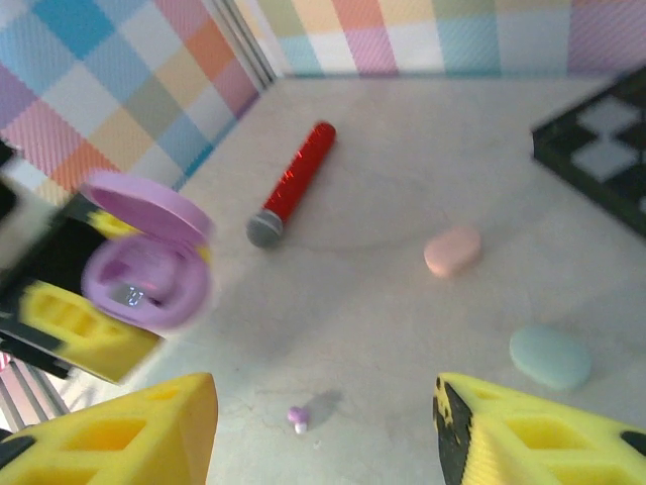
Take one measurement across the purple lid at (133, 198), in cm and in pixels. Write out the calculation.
Physical span ≈ 5.5 cm
Edge pixels: (90, 177), (208, 236)
Apparent span = √((208 − 90)² + (236 − 177)²) = 132 px
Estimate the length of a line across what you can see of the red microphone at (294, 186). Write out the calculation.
Physical span ≈ 3.9 cm
Edge pixels: (281, 177), (304, 192)
Apparent span = √((304 − 281)² + (192 − 177)²) = 27 px
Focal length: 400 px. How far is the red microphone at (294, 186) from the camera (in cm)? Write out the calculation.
Depth = focal length × physical span ÷ apparent span = 400 × 3.9 ÷ 27 = 57.8 cm
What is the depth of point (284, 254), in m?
0.545
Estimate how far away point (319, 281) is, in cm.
49.1
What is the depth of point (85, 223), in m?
0.202
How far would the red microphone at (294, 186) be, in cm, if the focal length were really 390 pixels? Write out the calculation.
Depth = focal length × physical span ÷ apparent span = 390 × 3.9 ÷ 27 = 56.3 cm
